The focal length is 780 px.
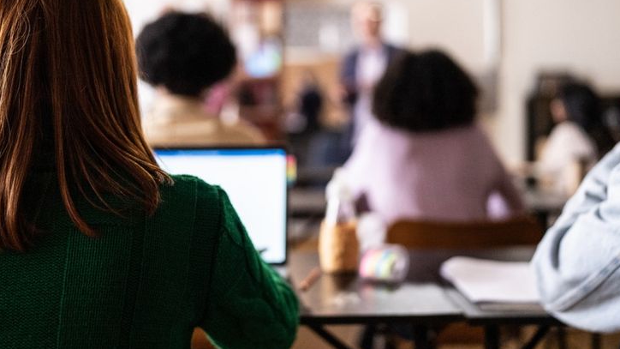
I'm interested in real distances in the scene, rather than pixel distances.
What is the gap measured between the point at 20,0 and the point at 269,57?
5.85 m

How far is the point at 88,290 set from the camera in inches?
37.7

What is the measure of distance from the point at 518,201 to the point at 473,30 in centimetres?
499

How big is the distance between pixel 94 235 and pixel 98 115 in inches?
6.1

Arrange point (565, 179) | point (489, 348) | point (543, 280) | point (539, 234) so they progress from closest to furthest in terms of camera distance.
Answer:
1. point (543, 280)
2. point (489, 348)
3. point (539, 234)
4. point (565, 179)

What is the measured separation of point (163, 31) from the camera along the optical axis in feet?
8.21

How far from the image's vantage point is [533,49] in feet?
23.8

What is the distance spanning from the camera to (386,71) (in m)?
2.62

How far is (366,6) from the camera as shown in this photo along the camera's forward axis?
591cm

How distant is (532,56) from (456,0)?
881 mm

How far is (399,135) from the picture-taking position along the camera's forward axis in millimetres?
2531

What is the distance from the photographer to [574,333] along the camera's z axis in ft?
12.1

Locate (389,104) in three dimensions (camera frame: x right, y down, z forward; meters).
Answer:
(0.26, -0.23, 2.53)

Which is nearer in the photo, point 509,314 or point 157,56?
point 509,314

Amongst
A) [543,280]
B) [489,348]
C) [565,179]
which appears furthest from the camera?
[565,179]

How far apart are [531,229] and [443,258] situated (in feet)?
1.02

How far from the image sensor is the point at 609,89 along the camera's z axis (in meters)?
7.20

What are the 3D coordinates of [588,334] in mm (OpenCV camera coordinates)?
(1309, 752, 3670)

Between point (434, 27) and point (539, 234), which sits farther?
point (434, 27)

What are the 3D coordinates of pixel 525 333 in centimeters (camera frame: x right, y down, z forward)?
(102, 75, 371)

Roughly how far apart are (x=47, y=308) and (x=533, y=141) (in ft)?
21.9

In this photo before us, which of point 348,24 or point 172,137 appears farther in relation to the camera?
point 348,24

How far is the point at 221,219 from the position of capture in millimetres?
1042
